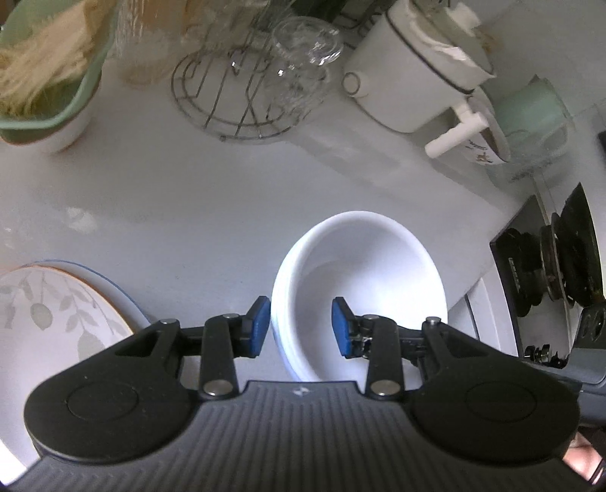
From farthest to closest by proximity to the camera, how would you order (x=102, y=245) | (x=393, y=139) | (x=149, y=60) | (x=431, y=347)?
(x=393, y=139), (x=149, y=60), (x=102, y=245), (x=431, y=347)

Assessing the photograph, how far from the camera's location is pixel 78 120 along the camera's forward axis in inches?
6.54

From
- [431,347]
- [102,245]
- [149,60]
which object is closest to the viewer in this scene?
[431,347]

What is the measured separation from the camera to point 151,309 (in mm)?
208

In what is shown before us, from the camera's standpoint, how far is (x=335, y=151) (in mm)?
337

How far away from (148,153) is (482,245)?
514mm

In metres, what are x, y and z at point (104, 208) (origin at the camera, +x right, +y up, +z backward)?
(-0.179, 0.027, -0.210)

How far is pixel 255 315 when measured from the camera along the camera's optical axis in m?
0.117

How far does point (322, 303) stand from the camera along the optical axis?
182 millimetres

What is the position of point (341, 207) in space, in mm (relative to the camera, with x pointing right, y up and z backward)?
(43, 35, -318)

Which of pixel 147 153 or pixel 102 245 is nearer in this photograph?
pixel 102 245

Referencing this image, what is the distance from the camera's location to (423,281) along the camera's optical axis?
175mm

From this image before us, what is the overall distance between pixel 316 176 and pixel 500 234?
407mm

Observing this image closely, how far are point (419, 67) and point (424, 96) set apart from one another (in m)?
0.047

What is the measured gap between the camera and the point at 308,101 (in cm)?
25.3

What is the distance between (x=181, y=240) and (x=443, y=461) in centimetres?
24.3

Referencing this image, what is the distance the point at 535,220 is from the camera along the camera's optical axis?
1.927 feet

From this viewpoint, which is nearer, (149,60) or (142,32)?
(142,32)

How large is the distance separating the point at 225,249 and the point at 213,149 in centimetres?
10.4

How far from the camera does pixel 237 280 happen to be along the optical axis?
0.247 m

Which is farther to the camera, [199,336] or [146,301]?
[146,301]

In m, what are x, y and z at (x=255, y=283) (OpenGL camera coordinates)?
(-0.044, -0.041, -0.253)

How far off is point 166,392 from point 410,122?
1.387ft
